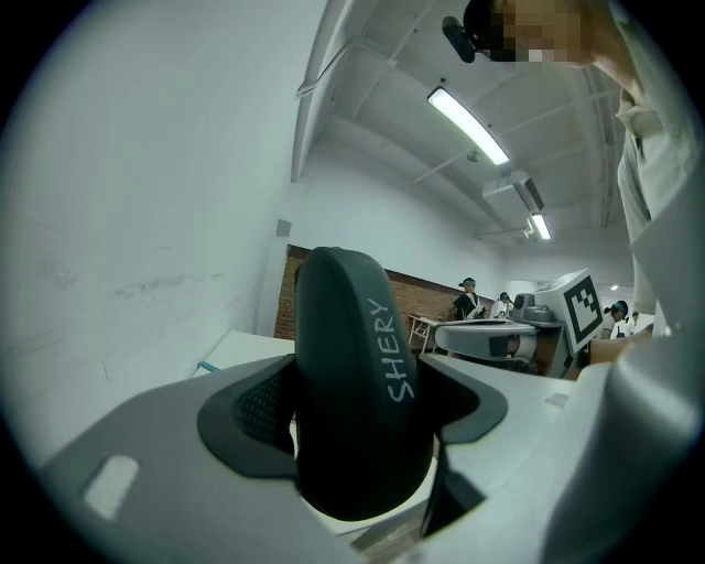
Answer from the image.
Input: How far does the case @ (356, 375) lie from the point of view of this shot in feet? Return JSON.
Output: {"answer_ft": 0.3}
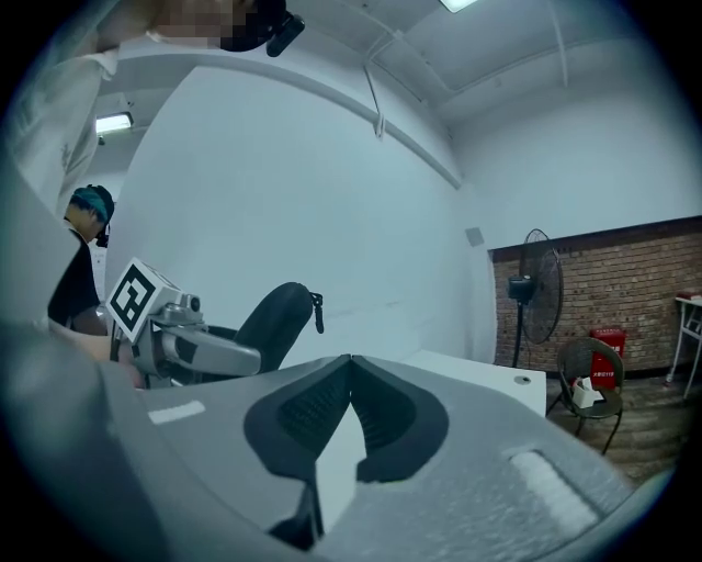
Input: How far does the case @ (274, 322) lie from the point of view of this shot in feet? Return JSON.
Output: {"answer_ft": 0.5}
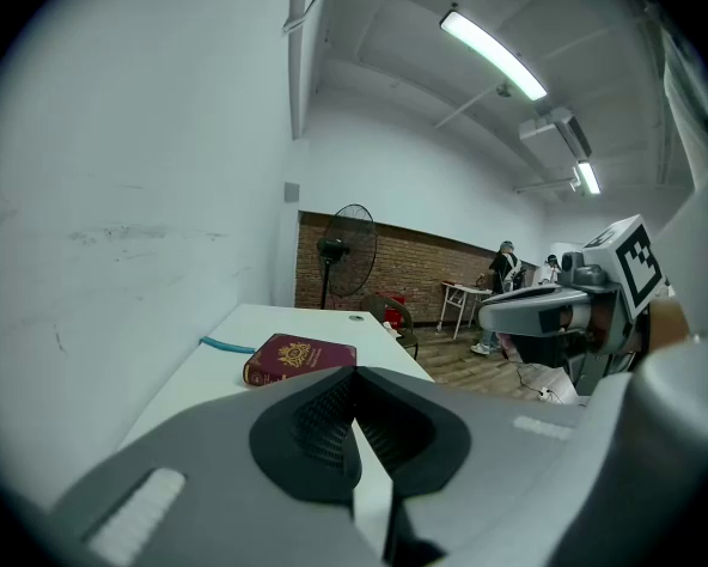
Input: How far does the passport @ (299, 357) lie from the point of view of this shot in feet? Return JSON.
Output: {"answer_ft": 1.2}
